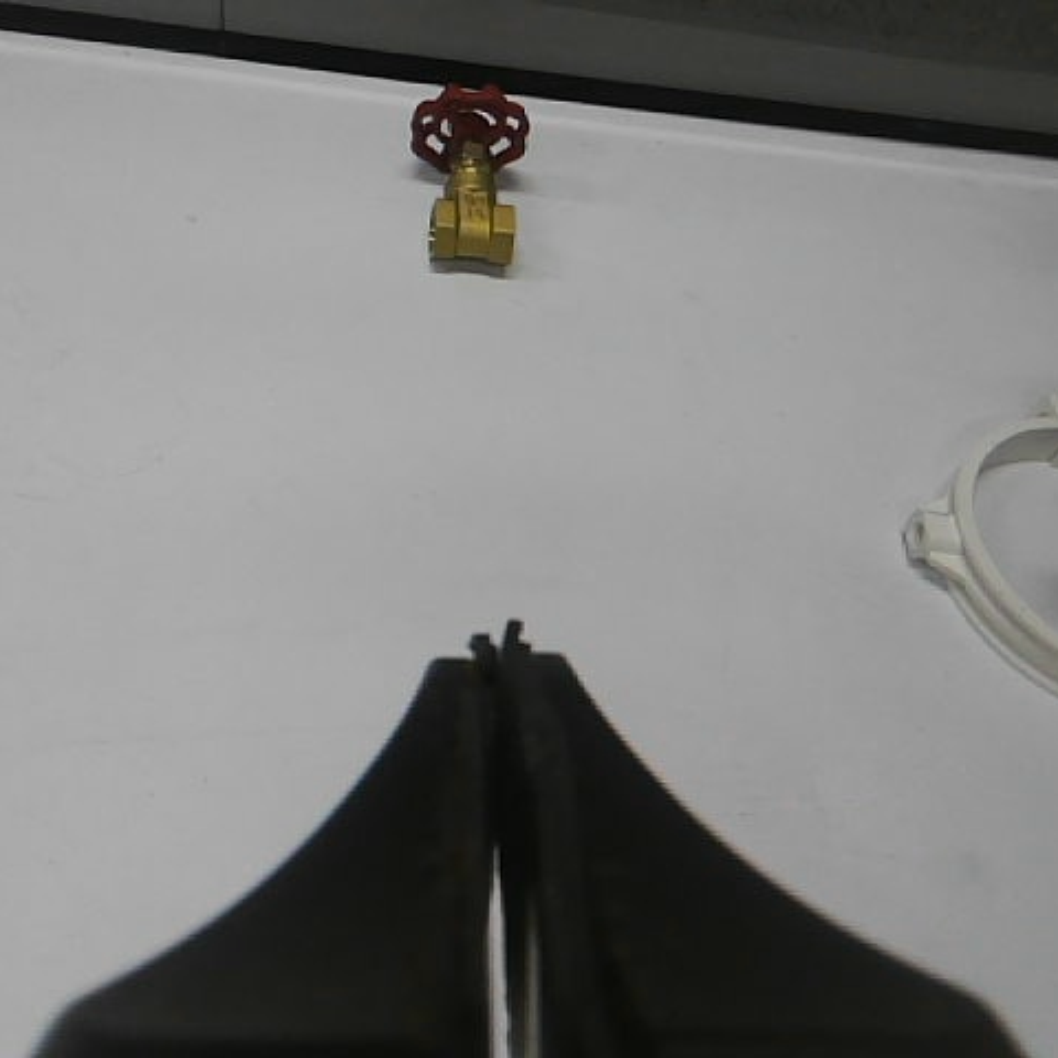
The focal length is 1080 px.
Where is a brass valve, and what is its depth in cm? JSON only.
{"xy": [468, 131], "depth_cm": 47.3}
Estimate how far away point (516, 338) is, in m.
0.444
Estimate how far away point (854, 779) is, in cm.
34.6
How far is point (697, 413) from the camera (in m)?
0.434
